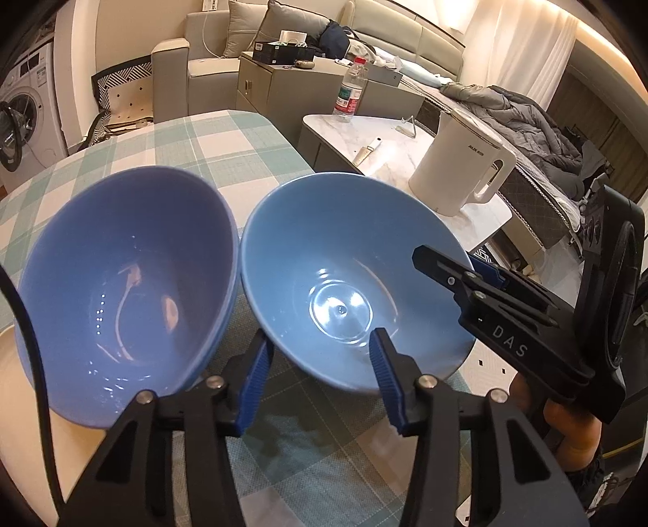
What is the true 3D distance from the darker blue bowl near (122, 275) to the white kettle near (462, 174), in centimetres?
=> 58.0 centimetres
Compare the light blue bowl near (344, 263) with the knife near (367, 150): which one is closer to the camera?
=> the light blue bowl
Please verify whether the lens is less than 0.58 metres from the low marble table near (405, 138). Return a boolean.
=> false
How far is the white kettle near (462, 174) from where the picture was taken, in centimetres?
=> 43.9 centimetres
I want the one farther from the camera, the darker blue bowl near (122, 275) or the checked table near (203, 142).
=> the checked table
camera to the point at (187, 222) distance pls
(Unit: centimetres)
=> 15.3 centimetres
